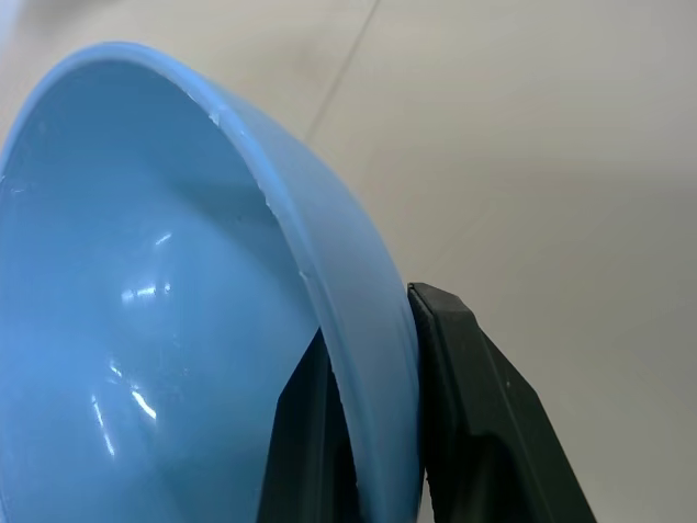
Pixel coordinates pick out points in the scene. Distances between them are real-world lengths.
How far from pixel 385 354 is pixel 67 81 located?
0.083 meters

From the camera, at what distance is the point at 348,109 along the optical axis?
0.204 metres

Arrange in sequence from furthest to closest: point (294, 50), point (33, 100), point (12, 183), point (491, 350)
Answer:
point (294, 50) → point (12, 183) → point (33, 100) → point (491, 350)

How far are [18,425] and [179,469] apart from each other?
57mm

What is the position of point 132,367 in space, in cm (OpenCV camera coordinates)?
(-8.0, 3.9, 15.9)

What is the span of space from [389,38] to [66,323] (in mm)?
184

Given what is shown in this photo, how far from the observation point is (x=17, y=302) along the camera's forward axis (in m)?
0.148

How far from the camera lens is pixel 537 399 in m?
0.063

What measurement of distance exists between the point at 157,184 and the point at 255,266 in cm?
4.0

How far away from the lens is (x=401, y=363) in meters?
0.066

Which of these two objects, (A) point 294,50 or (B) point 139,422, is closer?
(B) point 139,422

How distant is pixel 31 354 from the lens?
0.152 meters

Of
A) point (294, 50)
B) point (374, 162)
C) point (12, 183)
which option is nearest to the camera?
point (12, 183)

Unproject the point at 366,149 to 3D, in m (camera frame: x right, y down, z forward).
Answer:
(0.008, -0.049, 0.190)

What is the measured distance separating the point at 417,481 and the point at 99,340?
0.140 meters

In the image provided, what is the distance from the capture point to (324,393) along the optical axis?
0.207ft

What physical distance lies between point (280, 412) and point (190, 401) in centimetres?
10.8

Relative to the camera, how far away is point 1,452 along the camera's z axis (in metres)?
0.145

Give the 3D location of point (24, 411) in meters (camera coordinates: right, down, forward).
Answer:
(-0.113, 0.053, 0.150)

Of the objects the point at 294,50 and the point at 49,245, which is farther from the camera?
the point at 294,50

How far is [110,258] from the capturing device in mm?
152

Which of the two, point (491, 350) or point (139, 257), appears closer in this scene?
point (491, 350)

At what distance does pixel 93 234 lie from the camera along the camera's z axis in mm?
147
